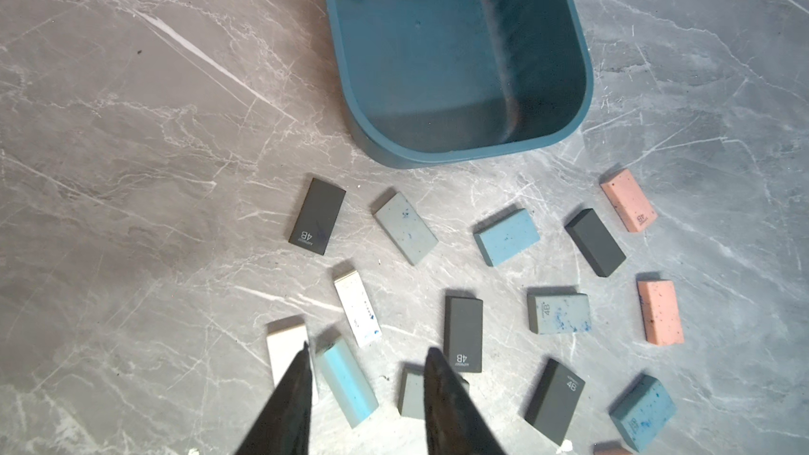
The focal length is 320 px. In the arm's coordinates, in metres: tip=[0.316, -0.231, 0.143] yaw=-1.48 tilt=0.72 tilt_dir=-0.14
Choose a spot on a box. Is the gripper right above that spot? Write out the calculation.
Box: at (417, 157)
Spot straight below the gripper: (335, 308)
Gap right in the image ≈ 0.037 m
Gap up in the image ≈ 0.080 m
Image right, in the arm's axes = (cos(yaw), sin(yaw)) = (cos(-1.48), sin(-1.48)) = (0.091, -0.996)
Image up, in the arm's axes = (-sin(yaw), cos(yaw)) = (0.996, 0.091)
Move = gap right * image right + gap up * image up = 0.037 * (0.091, -0.996) + 0.080 * (0.996, 0.091) = (0.083, -0.030) m
New position = tip + move = (0.316, -0.231) + (0.083, -0.030) = (0.399, -0.261) m
Distance to move = sqrt(0.083^2 + (-0.030)^2) = 0.088 m
Lined up (within 0.02 m)? 0.088 >= 0.02, so no
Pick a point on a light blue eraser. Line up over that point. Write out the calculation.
Light blue eraser: at (348, 379)
Spot straight below the gripper: (335, 308)
Gap right in the image ≈ 0.008 m
Gap up in the image ≈ -0.038 m
Image right, in the arm's axes = (cos(yaw), sin(yaw)) = (cos(-1.48), sin(-1.48)) = (0.091, -0.996)
Image up, in the arm's axes = (-sin(yaw), cos(yaw)) = (0.996, 0.091)
Move = gap right * image right + gap up * image up = 0.008 * (0.091, -0.996) + (-0.038) * (0.996, 0.091) = (-0.037, -0.011) m
New position = tip + move = (0.316, -0.231) + (-0.037, -0.011) = (0.279, -0.242) m
Distance to move = sqrt((-0.037)^2 + (-0.011)^2) = 0.039 m
Lined up before the move (within 0.02 m)? 0.039 >= 0.02, so no
